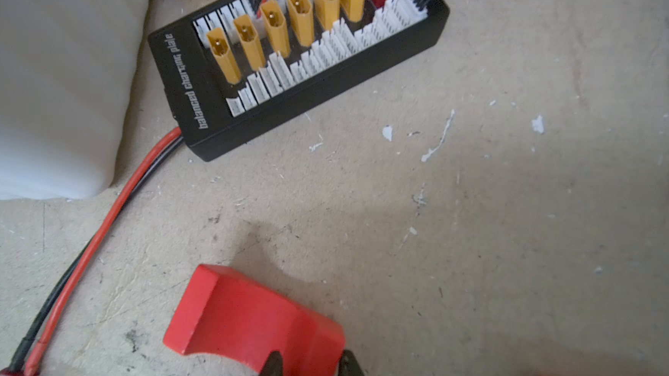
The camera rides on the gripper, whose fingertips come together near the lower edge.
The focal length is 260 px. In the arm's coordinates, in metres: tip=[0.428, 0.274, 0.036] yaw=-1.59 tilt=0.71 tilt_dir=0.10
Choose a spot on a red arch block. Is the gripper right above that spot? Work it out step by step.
Red arch block: pixel (234, 319)
Spot straight below the gripper: (305, 366)
Offset right in the image: about -0.028 m
Offset up in the image: about 0.015 m
Image right, in the arm's axes = (cos(yaw), sin(yaw)) = (cos(-1.59), sin(-1.59)) = (-0.019, -1.000)
Image up, in the arm's axes = (-sin(yaw), cos(yaw)) = (1.000, -0.019)
Move = offset right * image right + offset up * image up = -0.028 * (-0.019, -1.000) + 0.015 * (1.000, -0.019) = (0.016, 0.028) m
Goal = tip + move = (0.428, 0.274) + (0.016, 0.028) = (0.444, 0.302) m
Distance to move = sqrt(0.016^2 + 0.028^2) = 0.032 m
Lined up (within 0.02 m)? 0.032 >= 0.02, so no
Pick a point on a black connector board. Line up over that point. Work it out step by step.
Black connector board: pixel (221, 112)
Spot straight below the gripper: (305, 366)
Offset right in the image: about -0.040 m
Offset up in the image: about 0.103 m
Image right, in the arm's axes = (cos(yaw), sin(yaw)) = (cos(-1.59), sin(-1.59)) = (-0.019, -1.000)
Image up, in the arm's axes = (-sin(yaw), cos(yaw)) = (1.000, -0.019)
Move = offset right * image right + offset up * image up = -0.040 * (-0.019, -1.000) + 0.103 * (1.000, -0.019) = (0.104, 0.038) m
Goal = tip + move = (0.428, 0.274) + (0.104, 0.038) = (0.532, 0.312) m
Distance to move = sqrt(0.104^2 + 0.038^2) = 0.111 m
Already lined up (within 0.02 m)? 0.111 >= 0.02, so no
